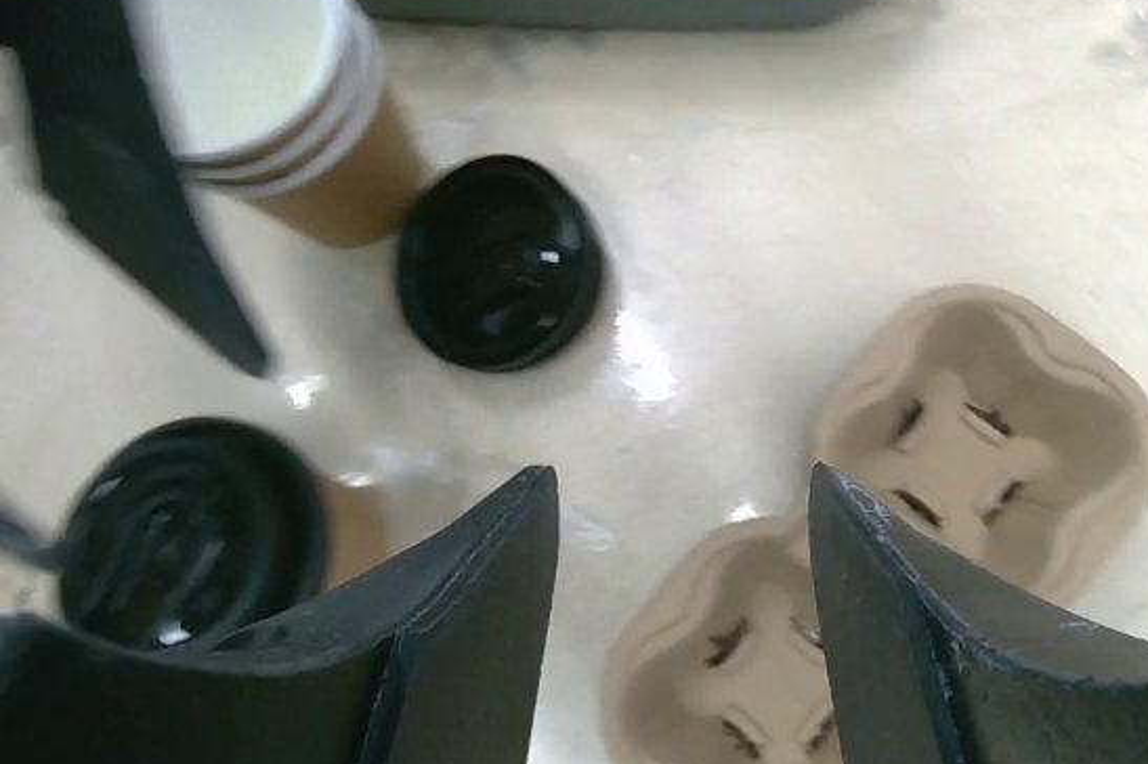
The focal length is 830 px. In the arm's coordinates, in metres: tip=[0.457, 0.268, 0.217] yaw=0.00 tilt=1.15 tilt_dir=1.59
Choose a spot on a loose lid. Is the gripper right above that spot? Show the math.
Loose lid: pixel (500, 259)
Spot straight below the gripper: (702, 546)
Error right in the picture ≈ -0.087 m
Error up in the picture ≈ 0.125 m
Picture right, in the arm's axes = (cos(yaw), sin(yaw)) = (cos(0.00), sin(0.00)) = (1.000, 0.000)
Picture up, in the arm's axes = (-sin(yaw), cos(yaw)) = (0.000, 1.000)
Move = error right * picture right + error up * picture up = -0.087 * (1.000, 0.000) + 0.125 * (0.000, 1.000) = (-0.087, 0.125) m
Goal = tip + move = (0.457, 0.268) + (-0.087, 0.125) = (0.370, 0.393) m
Length of the move = sqrt((-0.087)^2 + 0.125^2) = 0.152 m
Lined up (within 0.02 m)? 0.152 >= 0.02, so no
